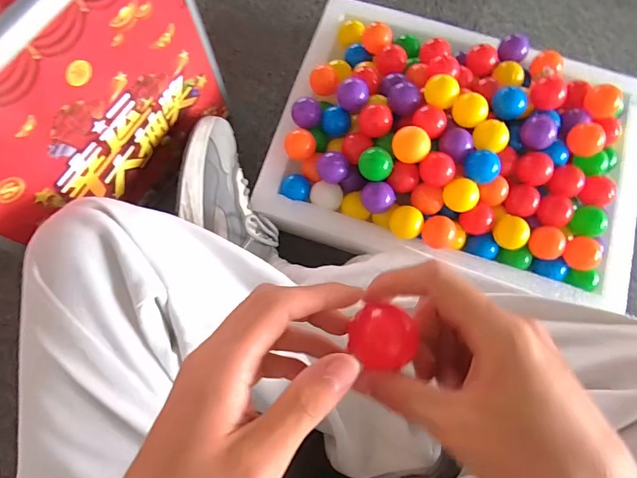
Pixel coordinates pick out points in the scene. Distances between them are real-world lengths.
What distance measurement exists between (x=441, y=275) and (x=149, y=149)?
0.393 meters

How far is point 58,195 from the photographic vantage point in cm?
40.0

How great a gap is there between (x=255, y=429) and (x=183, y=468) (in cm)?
3.0

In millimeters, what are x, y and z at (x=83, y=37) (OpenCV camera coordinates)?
(-184, -158, 333)

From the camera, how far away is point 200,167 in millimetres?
472

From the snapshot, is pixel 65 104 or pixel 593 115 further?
pixel 593 115

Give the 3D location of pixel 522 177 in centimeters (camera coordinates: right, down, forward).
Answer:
(23.3, -7.0, 48.5)

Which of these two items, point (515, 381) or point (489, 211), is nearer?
point (515, 381)

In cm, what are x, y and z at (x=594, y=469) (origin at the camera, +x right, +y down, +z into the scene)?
(10.8, 9.0, 16.6)

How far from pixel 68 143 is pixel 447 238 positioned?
1.259 feet

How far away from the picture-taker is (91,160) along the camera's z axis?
1.358 ft

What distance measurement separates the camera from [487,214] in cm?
47.5

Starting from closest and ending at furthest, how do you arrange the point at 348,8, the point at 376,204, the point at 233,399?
the point at 233,399
the point at 376,204
the point at 348,8

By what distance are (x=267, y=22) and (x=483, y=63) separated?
1.078 feet

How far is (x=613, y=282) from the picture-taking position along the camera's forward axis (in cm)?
48.3

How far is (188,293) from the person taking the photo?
35.8cm

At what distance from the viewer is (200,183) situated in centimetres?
47.2

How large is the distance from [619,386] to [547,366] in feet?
0.611

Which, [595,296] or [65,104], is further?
[595,296]

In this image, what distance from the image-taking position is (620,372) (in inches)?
12.40

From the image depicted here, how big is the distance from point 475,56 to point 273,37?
0.976ft

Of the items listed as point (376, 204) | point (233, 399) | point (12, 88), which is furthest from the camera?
point (376, 204)

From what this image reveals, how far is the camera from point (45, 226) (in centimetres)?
34.7
